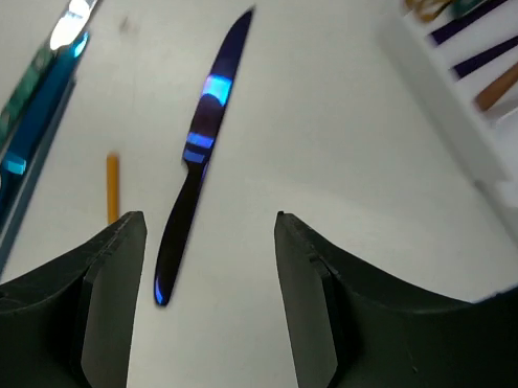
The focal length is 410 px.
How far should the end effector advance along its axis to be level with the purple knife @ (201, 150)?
Roughly 0.111 metres.
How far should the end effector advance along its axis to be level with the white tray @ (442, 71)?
Roughly 0.115 metres.
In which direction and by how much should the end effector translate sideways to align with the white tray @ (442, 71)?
0.136 metres to the right or so.
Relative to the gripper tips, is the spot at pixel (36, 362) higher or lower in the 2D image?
In the 2D image, the spot at pixel (36, 362) appears lower than the gripper tips.
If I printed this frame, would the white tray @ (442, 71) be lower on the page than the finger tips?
No.
